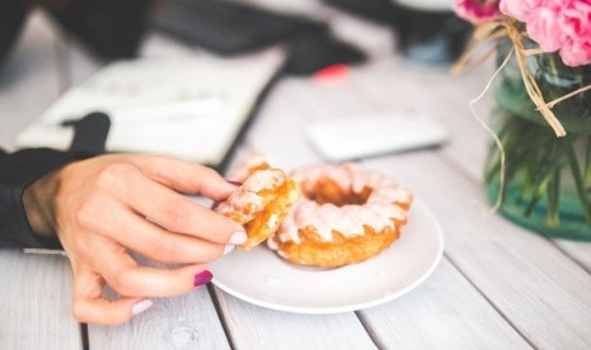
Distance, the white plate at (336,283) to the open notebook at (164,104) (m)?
roughly 0.273 m
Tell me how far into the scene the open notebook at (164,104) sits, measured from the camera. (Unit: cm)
76.4 cm.
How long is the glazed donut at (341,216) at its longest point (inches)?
3.8 in or so.
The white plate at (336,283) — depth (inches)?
22.3 in from the camera.
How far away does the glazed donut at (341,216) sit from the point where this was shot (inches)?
Approximately 22.7 in.
